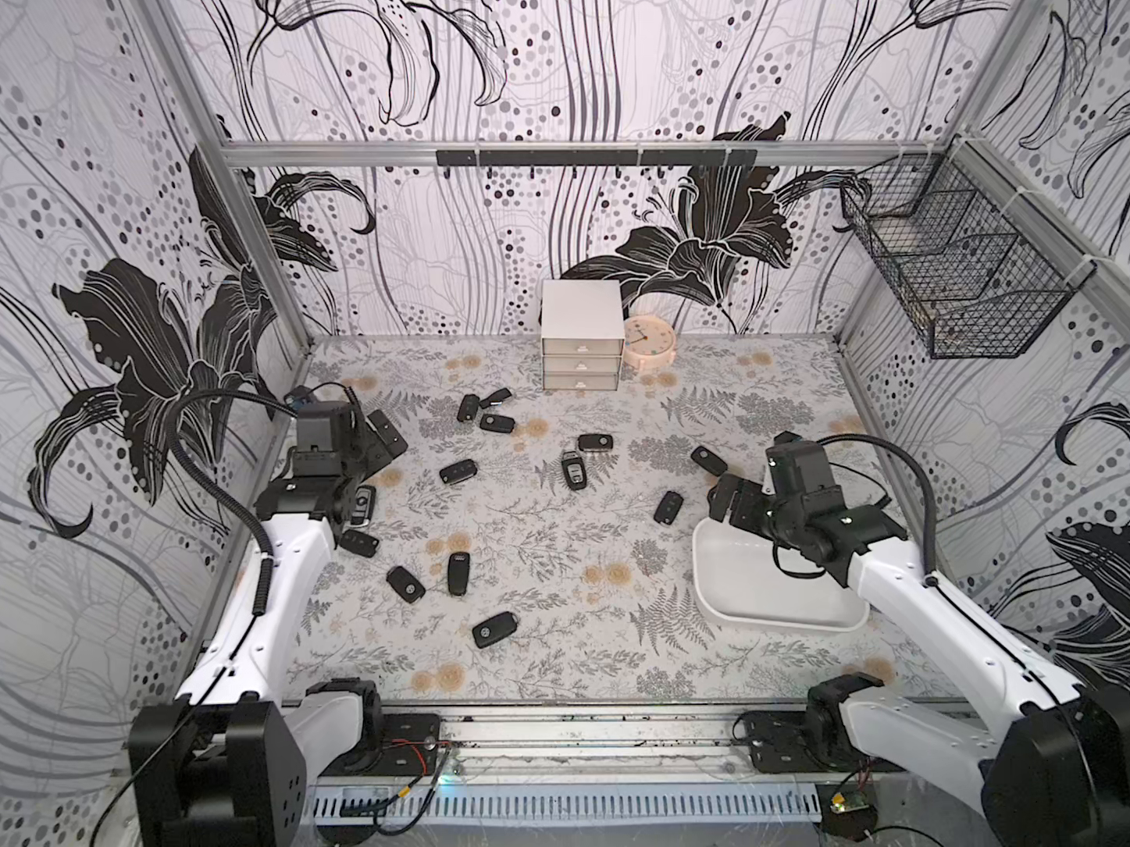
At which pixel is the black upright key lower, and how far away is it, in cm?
(458, 562), 90.3 cm
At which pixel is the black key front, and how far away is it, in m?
(490, 631), 0.835 m
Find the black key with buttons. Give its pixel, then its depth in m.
(466, 468), 1.019 m
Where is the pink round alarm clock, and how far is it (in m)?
(647, 339), 1.195 m
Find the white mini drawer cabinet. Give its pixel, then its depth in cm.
(582, 319), 106.9 cm
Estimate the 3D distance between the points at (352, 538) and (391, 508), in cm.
8.0
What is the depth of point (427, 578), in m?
0.902
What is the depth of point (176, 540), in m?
0.867
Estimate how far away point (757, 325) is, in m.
1.260
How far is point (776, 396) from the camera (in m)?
1.137
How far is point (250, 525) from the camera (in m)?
0.520
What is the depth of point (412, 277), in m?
1.156
